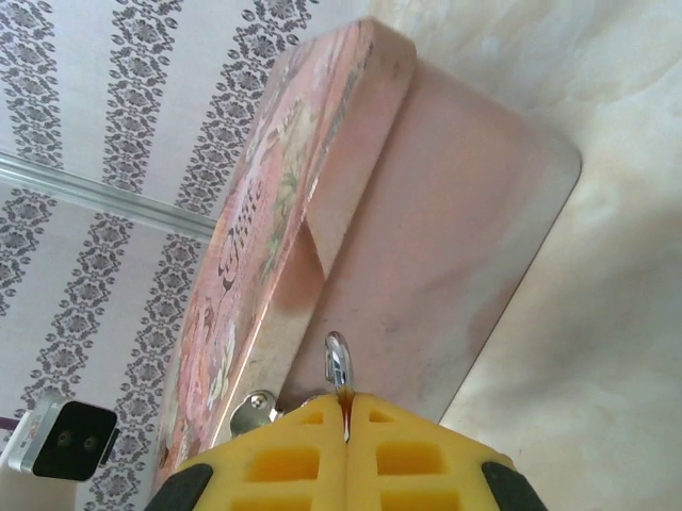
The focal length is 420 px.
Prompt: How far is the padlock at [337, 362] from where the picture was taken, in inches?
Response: 4 inches

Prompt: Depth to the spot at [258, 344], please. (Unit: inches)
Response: 5 inches

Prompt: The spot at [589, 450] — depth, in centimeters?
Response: 11 centimeters

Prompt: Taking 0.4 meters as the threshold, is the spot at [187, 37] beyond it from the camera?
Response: yes

